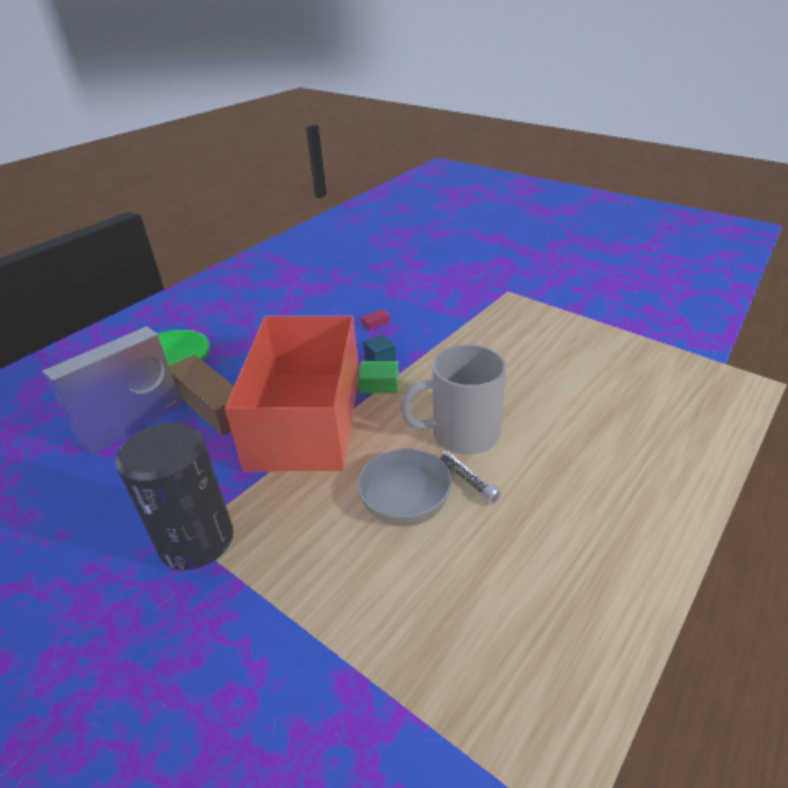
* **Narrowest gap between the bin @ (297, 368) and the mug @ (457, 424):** 6.0cm
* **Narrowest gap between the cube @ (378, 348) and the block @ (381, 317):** 5.7cm
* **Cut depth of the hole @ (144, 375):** 0.6cm
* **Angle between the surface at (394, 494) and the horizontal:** 0°
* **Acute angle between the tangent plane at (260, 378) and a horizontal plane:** 90°
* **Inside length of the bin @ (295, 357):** 16.8cm
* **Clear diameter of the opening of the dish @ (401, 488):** 8.8cm
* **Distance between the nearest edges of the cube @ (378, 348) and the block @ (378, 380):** 1.1cm
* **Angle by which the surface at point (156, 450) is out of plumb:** 90°
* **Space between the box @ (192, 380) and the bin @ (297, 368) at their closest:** 1.0cm
